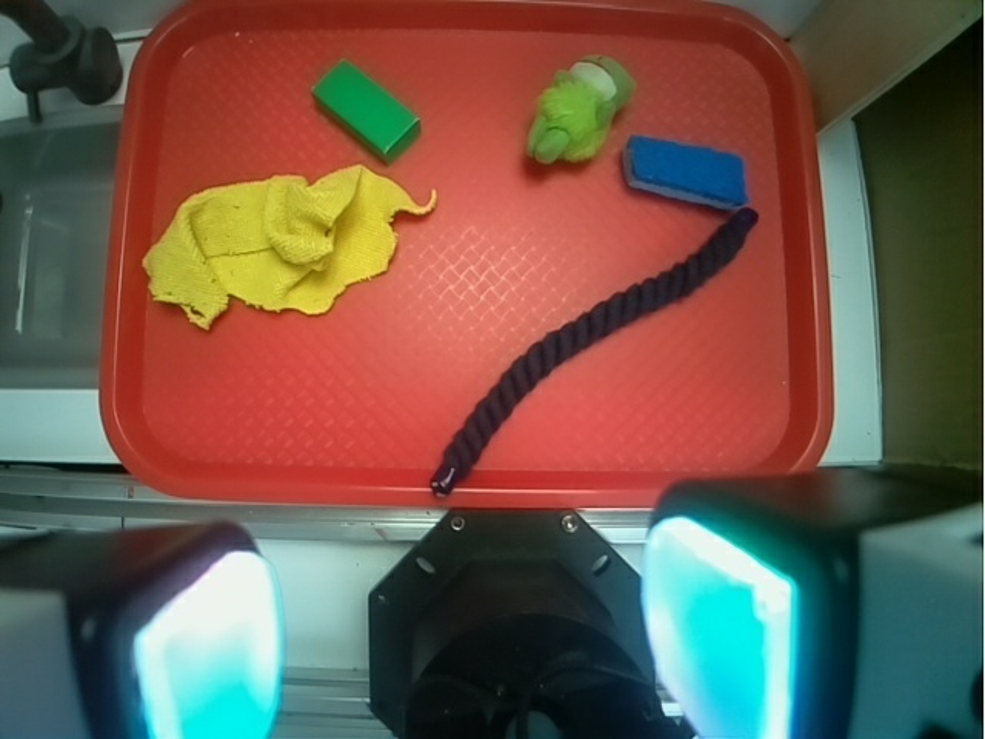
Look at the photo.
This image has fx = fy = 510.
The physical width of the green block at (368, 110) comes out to 30 millimeters.
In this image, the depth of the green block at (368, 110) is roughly 275 millimeters.
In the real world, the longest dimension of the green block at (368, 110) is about 63 millimeters.
